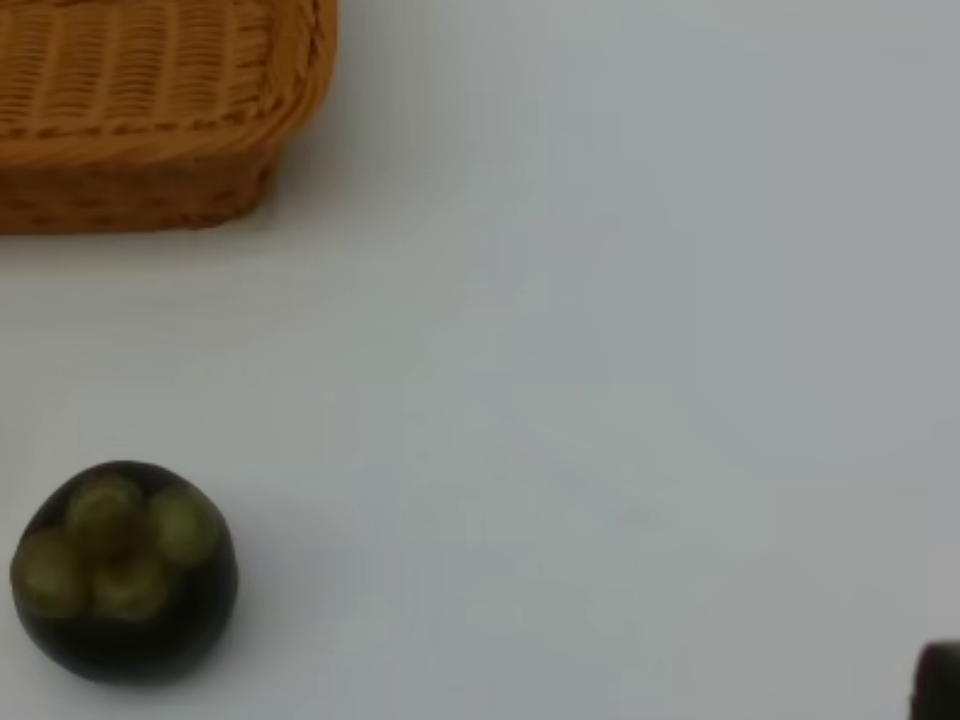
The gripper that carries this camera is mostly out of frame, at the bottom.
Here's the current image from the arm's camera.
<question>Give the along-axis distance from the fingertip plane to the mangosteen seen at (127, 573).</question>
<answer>About 235 mm.</answer>
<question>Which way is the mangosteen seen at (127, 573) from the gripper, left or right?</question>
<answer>Left.</answer>
